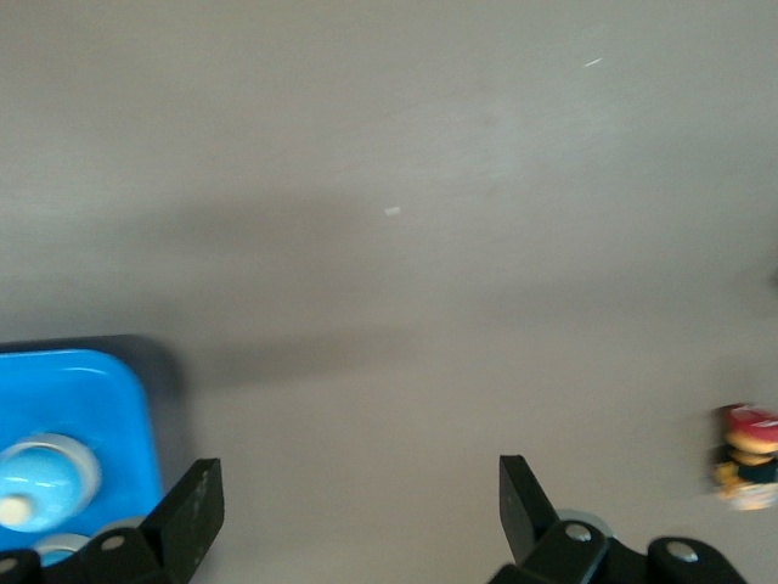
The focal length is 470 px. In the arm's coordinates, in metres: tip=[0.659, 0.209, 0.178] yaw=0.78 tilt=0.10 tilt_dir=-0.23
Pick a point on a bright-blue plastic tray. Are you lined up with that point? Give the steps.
Bright-blue plastic tray: pixel (79, 394)
Spot straight below the gripper: (360, 326)
Offset right in the image ≈ -0.201 m
Offset up in the image ≈ -0.044 m
Image right, in the arm's axes = (cos(yaw), sin(yaw)) = (cos(0.78), sin(0.78)) = (0.711, 0.703)
Image up, in the arm's axes = (-sin(yaw), cos(yaw)) = (-0.703, 0.711)
Move = offset right · image right + offset up · image up = -0.201 · (0.711, 0.703) + (-0.044) · (-0.703, 0.711) = (-0.112, -0.173) m
Target = tip + move = (0.659, 0.209) + (-0.112, -0.173) = (0.547, 0.036) m
Distance to move = √((-0.112)² + (-0.173)²) = 0.206 m
Lined up (within 0.02 m)? 0.206 ≥ 0.02, so no
